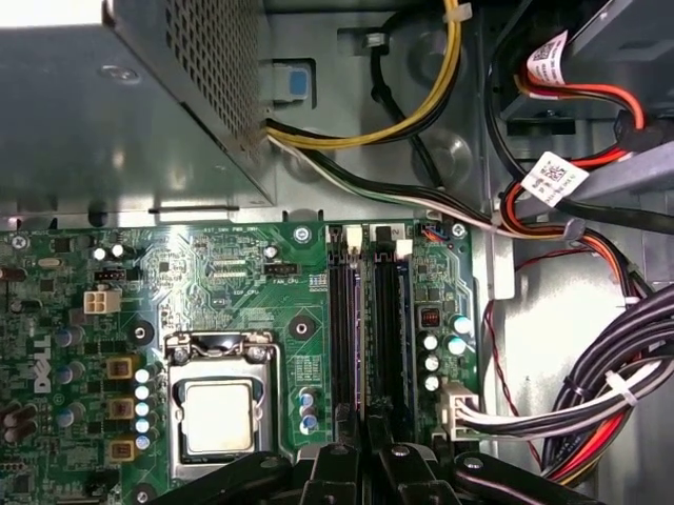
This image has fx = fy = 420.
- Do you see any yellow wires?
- Yes, near the top.
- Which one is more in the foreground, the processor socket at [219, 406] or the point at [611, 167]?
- the point at [611, 167]
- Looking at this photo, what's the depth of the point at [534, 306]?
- 209 millimeters
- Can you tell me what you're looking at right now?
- I'm looking down into an open computer case with a green Dell motherboard, a processor in its socket, memory slots, a metal box with a perforated side and bundles of coloured cables, with my black gripper at the bottom edge.
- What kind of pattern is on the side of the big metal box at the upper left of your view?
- A grid of small holes
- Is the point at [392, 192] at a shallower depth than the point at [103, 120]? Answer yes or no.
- no
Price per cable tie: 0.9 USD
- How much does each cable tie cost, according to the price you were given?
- Each cable tie costs 0.9 USD.
